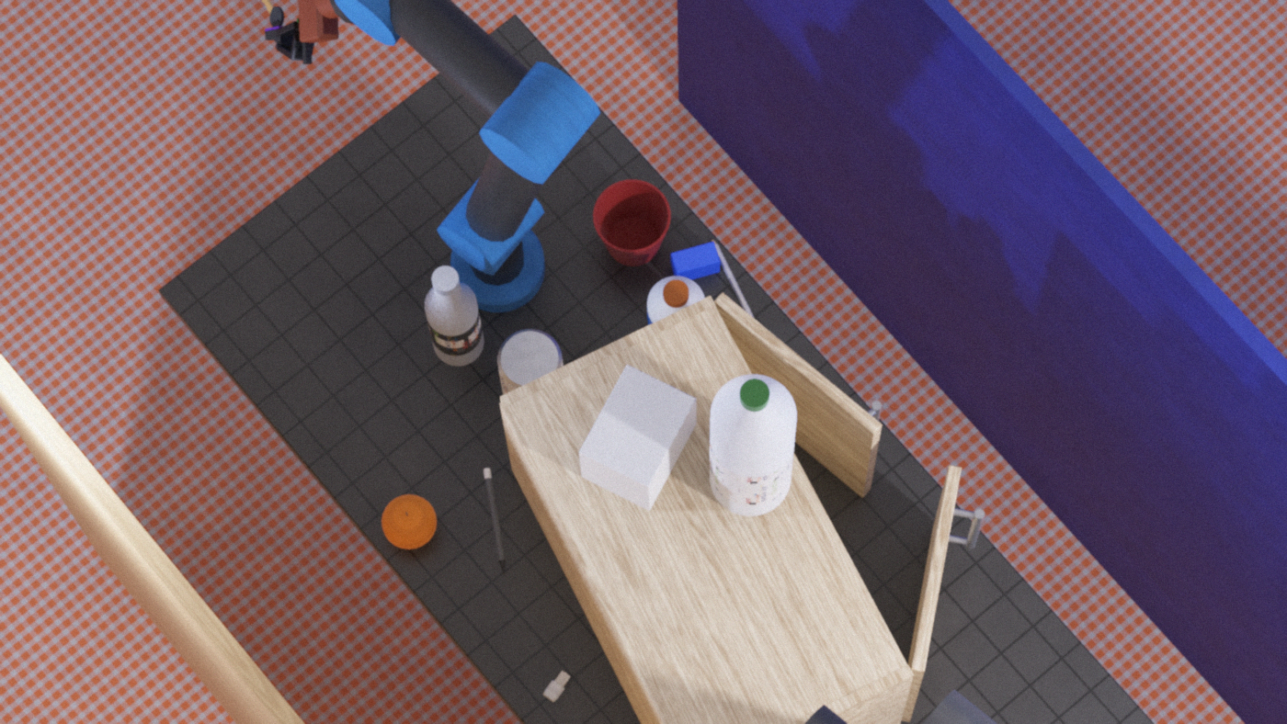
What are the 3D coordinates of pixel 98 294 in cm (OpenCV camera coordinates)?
(-76.6, -9.5, 490.6)

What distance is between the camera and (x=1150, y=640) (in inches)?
186.41

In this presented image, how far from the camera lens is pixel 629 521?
3.762 meters

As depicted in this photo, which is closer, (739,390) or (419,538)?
(739,390)

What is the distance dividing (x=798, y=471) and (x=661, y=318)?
322mm

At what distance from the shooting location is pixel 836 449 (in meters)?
3.957

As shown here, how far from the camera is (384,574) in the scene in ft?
15.676

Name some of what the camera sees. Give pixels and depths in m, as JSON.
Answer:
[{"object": "cup", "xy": [632, 220], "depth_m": 4.148}, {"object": "pen", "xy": [495, 518], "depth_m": 4.036}]

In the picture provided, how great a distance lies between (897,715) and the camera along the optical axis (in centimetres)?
389.0

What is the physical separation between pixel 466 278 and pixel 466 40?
1.913 feet

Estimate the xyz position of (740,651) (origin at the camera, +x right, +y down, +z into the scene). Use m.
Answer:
(0.103, 0.309, 3.717)

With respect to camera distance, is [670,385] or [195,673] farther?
[195,673]

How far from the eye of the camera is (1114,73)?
16.353ft

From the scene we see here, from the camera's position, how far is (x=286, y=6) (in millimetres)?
5034

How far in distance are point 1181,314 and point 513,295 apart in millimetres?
791

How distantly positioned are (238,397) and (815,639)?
1383 mm

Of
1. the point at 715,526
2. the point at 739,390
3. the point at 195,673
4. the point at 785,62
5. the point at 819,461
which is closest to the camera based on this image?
the point at 739,390

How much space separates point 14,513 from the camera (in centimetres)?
481.2
